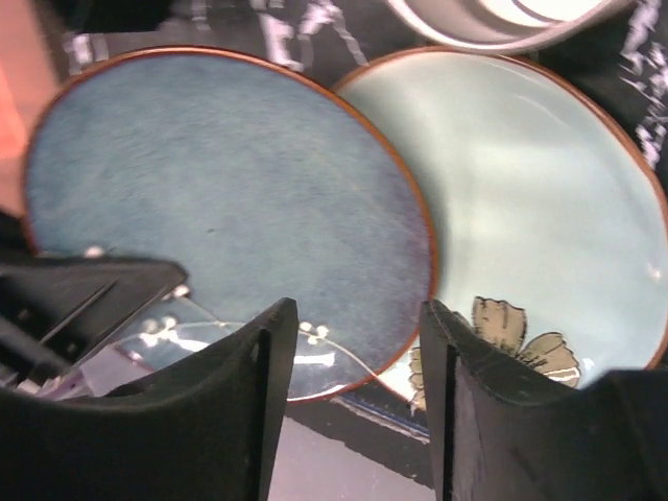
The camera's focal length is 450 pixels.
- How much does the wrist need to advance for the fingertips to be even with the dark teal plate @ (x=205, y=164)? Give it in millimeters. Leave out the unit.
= 93
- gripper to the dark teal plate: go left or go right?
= left
